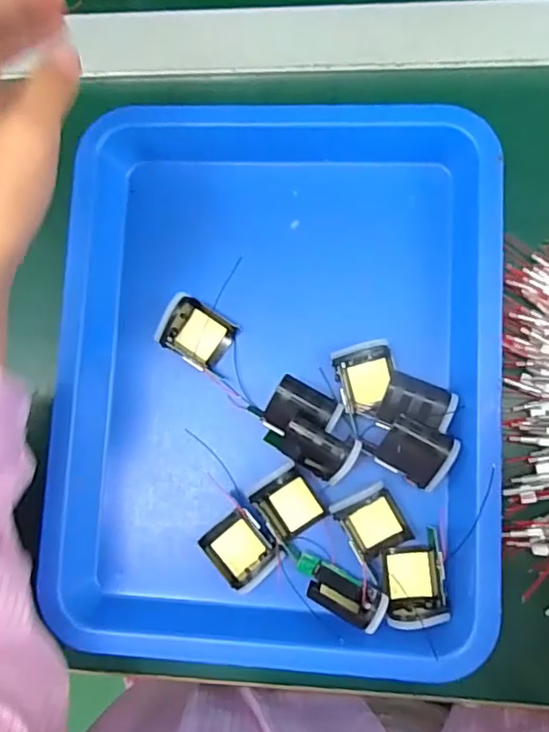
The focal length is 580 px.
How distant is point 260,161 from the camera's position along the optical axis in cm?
38.7

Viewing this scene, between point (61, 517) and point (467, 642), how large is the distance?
242mm

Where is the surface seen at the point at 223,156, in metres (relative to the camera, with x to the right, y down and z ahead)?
(-0.034, -0.140, 0.386)

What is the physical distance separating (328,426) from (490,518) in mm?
103

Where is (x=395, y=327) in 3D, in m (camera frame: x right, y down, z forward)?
(0.078, -0.025, 0.374)

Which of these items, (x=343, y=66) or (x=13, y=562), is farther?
(x=343, y=66)

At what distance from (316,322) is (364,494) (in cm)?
11.5

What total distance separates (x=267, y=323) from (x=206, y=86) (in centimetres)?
17.0

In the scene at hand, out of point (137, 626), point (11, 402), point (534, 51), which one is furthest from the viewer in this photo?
point (534, 51)

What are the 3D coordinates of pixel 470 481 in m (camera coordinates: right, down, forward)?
(0.113, 0.066, 0.332)

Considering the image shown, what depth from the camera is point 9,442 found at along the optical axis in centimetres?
28.8

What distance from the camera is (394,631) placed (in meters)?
0.333

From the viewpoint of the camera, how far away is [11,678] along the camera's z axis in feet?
0.997

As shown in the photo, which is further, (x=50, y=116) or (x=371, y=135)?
(x=371, y=135)

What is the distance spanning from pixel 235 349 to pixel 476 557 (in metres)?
0.188

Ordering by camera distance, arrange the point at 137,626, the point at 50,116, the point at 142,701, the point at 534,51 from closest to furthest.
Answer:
the point at 50,116 < the point at 137,626 < the point at 534,51 < the point at 142,701

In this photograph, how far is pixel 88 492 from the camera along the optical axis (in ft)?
1.188

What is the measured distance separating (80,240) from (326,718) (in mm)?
313

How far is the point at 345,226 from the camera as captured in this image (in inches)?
15.01

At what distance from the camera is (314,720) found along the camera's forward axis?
0.308m

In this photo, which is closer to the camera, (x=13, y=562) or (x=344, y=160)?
(x=13, y=562)

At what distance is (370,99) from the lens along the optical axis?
15.26 inches

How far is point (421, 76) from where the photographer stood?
38.3 cm
